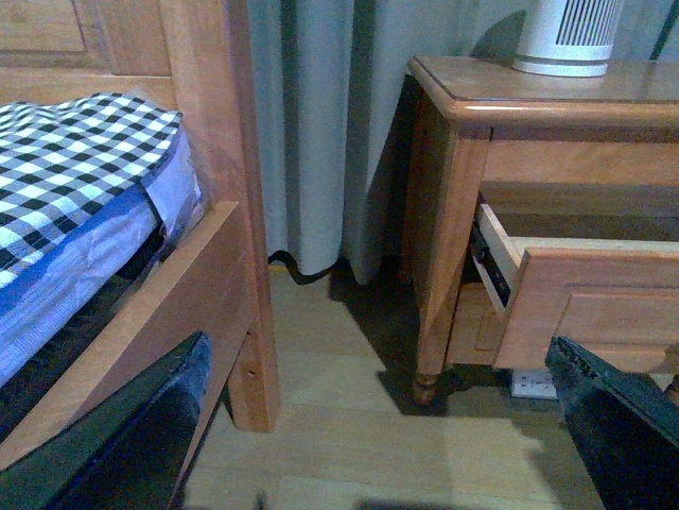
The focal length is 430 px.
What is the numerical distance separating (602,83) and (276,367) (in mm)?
577

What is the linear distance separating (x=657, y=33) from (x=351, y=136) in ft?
1.820

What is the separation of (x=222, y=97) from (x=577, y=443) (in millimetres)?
378

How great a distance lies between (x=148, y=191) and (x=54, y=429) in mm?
175

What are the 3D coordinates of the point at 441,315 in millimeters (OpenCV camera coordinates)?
(140, 73, 577)

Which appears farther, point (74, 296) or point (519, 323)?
point (519, 323)

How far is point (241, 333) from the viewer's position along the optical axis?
0.474 m

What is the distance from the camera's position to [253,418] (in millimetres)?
634

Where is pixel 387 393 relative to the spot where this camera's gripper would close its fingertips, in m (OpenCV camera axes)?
(0.075, 0.207, 0.628)

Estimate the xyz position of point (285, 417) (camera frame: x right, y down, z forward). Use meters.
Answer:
(-0.087, 0.253, 0.688)

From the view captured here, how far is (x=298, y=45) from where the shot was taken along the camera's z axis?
718 mm

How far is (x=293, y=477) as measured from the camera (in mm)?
604

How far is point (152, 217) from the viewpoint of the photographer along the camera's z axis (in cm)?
32.2

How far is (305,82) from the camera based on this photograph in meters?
0.745

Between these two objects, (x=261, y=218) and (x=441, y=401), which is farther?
(x=441, y=401)

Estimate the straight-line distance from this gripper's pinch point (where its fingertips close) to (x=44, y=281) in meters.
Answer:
0.213

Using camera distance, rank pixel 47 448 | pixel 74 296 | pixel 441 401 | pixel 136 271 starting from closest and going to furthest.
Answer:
pixel 47 448 → pixel 74 296 → pixel 136 271 → pixel 441 401

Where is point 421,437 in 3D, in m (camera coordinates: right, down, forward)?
(0.129, 0.275, 0.659)

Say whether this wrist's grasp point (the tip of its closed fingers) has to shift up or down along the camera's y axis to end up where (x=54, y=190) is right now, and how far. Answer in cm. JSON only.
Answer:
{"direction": "up", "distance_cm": 6.3}

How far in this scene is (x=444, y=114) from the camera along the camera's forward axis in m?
0.447

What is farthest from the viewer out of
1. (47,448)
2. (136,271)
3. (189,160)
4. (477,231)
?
(477,231)

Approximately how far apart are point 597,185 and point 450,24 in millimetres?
431

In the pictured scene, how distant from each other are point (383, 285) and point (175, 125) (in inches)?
27.85

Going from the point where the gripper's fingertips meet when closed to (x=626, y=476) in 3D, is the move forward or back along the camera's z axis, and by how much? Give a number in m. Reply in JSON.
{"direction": "back", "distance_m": 0.024}

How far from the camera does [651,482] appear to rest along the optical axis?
0.072 metres

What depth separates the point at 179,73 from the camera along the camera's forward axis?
0.371 metres

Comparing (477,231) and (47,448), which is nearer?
(47,448)
